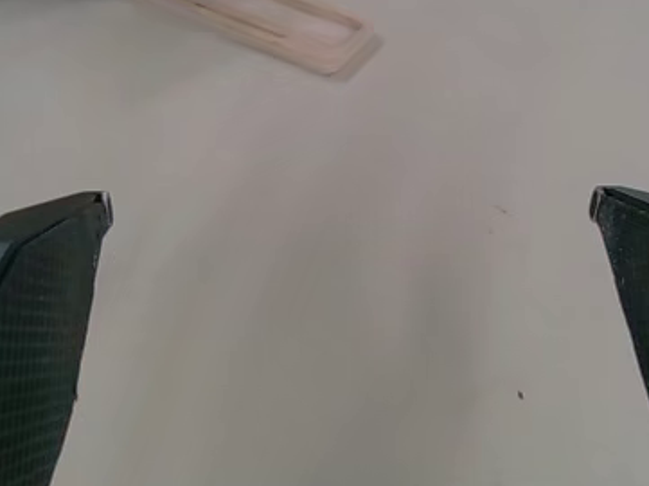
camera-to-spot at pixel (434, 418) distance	0.212 m.
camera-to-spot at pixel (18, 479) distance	0.073 m.
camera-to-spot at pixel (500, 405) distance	0.219 m.
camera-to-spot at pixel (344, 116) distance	0.329 m.
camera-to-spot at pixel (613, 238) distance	0.100 m.
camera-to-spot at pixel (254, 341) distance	0.223 m.
